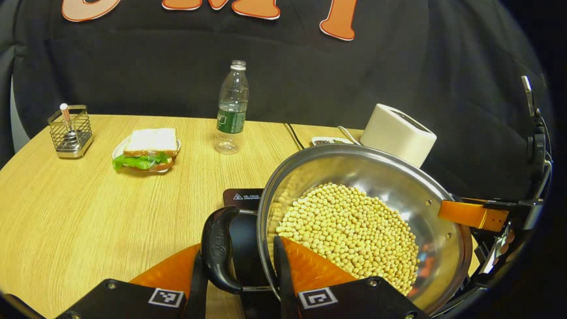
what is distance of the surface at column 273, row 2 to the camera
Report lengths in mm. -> 465 millimetres
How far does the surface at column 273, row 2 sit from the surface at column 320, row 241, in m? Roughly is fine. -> 0.69 metres
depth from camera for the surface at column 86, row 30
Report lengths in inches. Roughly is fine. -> 12 inches
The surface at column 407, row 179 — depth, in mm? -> 280 millimetres
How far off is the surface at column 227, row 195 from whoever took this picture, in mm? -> 281 millimetres
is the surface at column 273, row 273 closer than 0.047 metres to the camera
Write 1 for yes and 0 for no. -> 0
